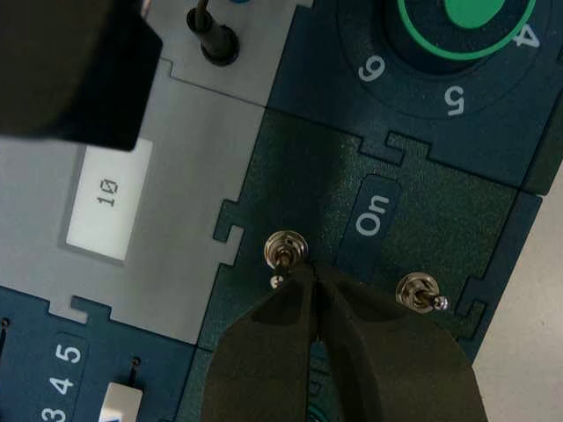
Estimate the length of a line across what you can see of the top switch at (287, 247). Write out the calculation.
True size ≈ 1.7 cm
Endpoints: (268, 266), (301, 235)
Apparent size = √((301 - 268)² + (266 - 235)²) = 45 px
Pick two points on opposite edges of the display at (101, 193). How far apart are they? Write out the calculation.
True size ≈ 2.5 cm
Endpoints: (77, 187), (139, 202)
Apparent size = √((139 - 77)² + (202 - 187)²) = 64 px
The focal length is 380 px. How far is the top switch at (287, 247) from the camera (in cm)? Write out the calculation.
Distance from the camera = focal length × true size / apparent size = 380 × 1.7 / 45 = 14.4 cm
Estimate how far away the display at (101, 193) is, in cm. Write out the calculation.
Distance from the camera = focal length × true size / apparent size = 380 × 2.5 / 64 = 14.8 cm
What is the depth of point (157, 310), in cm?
15.4
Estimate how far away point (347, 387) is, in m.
0.107
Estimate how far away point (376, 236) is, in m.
0.146
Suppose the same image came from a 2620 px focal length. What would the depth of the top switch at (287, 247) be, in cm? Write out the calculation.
Distance from the camera = focal length × true size / apparent size = 2620 × 1.7 / 45 = 99.0 cm
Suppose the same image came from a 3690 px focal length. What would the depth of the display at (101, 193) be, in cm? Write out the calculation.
Distance from the camera = focal length × true size / apparent size = 3690 × 2.5 / 64 = 144.1 cm
